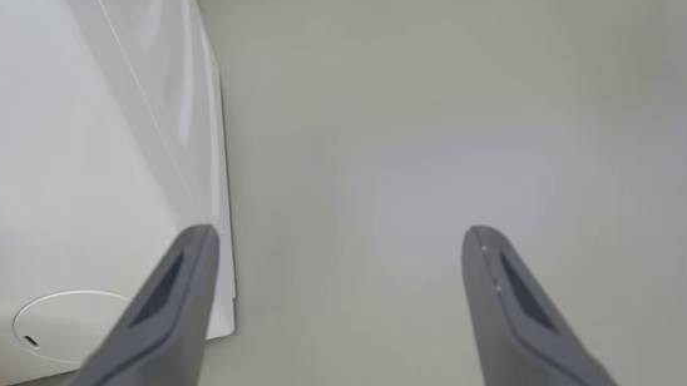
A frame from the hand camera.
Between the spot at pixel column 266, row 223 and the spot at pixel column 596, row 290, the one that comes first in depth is the spot at pixel column 596, row 290.
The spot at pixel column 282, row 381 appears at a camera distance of 49.8 cm.
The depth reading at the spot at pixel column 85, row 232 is 40.2 cm.
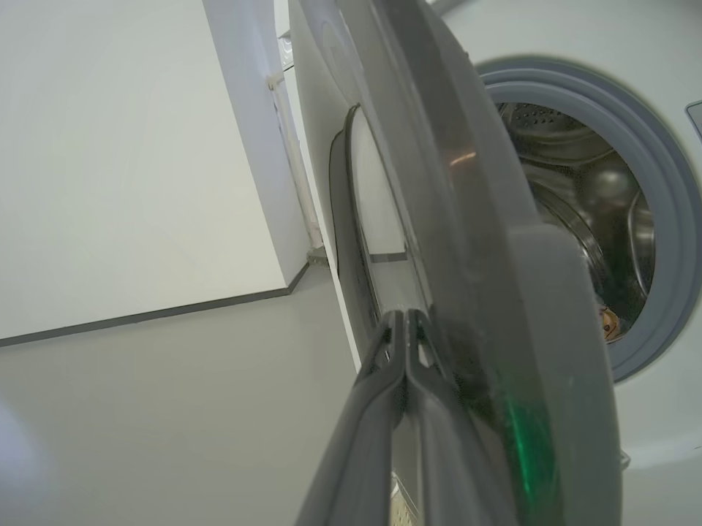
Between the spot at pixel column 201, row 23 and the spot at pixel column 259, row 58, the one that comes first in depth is the spot at pixel column 201, row 23.
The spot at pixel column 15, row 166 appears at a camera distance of 150.5 cm.
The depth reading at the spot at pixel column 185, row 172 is 153.1 cm.
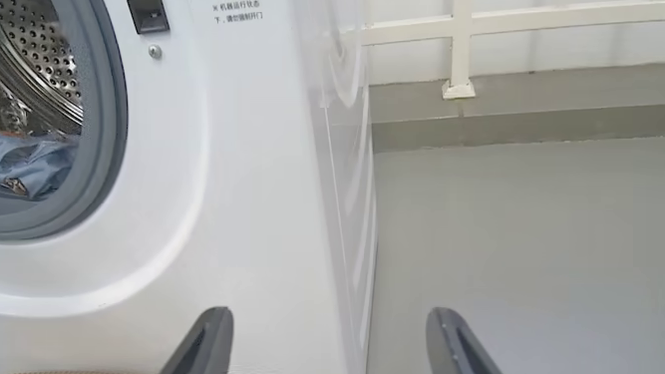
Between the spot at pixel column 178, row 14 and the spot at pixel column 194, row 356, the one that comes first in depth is the spot at pixel column 194, row 356.
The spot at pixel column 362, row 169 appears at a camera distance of 54.3 cm.
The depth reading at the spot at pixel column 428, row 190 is 93.8 cm.
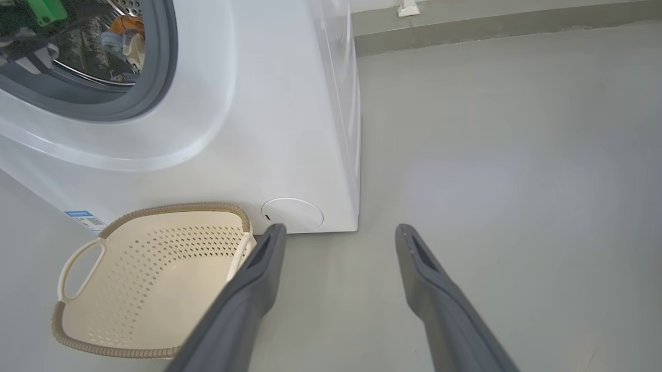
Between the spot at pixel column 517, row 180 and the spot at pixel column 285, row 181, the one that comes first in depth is the spot at pixel column 285, row 181.
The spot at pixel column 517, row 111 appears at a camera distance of 62.8 cm.
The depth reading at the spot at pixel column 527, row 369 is 31.8 cm.
